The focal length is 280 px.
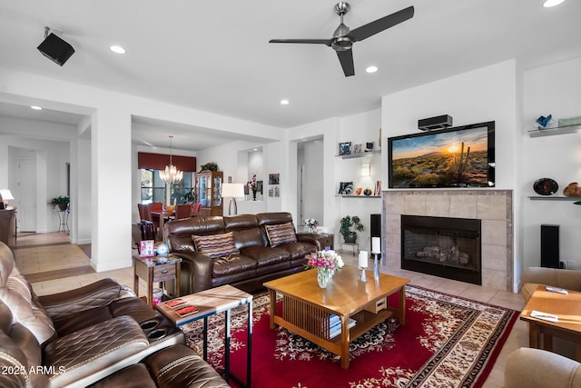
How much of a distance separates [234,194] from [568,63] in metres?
5.19

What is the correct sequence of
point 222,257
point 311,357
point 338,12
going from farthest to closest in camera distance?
point 222,257
point 338,12
point 311,357

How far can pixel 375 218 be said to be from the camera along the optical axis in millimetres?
5293

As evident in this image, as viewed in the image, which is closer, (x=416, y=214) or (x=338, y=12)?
(x=338, y=12)

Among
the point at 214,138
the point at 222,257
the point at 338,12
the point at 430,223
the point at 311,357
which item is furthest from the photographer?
the point at 214,138

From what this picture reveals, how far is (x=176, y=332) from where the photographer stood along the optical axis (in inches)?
61.8

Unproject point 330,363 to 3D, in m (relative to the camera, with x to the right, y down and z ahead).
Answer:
(0.30, 1.24, 2.08)

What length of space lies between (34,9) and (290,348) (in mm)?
3731

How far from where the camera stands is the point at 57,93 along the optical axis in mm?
4156

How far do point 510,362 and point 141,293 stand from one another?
373 cm

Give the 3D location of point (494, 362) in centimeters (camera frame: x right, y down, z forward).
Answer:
(151, 124, 211)

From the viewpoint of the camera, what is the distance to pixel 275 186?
745cm

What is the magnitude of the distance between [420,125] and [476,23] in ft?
5.03

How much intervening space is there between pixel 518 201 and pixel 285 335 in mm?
3464

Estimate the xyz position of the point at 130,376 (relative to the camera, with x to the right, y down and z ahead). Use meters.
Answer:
(-0.67, 0.76, 1.18)

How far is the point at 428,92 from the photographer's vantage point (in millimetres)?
4293

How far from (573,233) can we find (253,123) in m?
5.80

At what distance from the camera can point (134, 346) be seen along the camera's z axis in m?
1.28

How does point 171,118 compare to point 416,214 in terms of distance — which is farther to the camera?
point 171,118

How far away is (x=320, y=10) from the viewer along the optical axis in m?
2.57

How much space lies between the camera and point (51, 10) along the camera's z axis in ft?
8.52

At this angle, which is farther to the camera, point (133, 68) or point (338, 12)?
point (133, 68)

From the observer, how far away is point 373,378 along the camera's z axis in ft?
6.33
